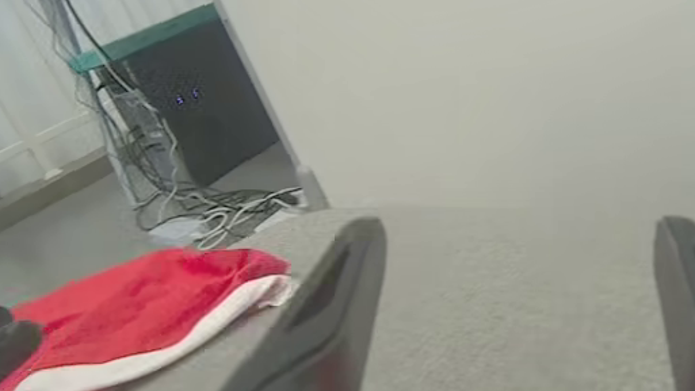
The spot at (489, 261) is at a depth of 394 millimetres.
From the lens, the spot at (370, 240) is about 102 millimetres away.
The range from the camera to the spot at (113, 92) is 2331 millimetres.
